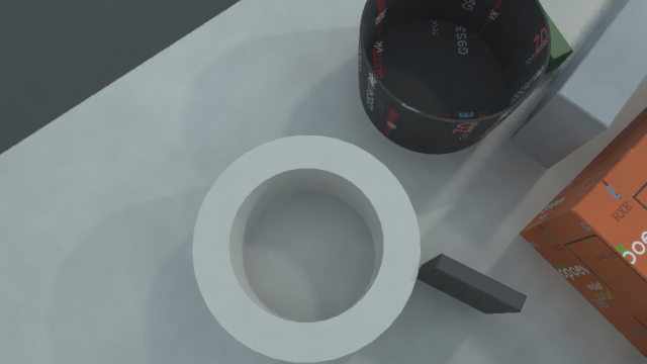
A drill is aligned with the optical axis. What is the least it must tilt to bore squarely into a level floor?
15 deg
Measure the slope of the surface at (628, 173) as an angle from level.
0 deg
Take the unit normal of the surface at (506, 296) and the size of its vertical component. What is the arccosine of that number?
1 deg
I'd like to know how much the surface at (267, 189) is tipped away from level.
90 deg
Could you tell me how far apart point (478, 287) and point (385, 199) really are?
6.0 cm
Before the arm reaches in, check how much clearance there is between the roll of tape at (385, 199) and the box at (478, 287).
0.6 cm
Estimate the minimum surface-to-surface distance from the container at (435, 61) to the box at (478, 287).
6.4 cm
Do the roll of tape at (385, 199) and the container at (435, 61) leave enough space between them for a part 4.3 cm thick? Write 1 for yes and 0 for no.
0
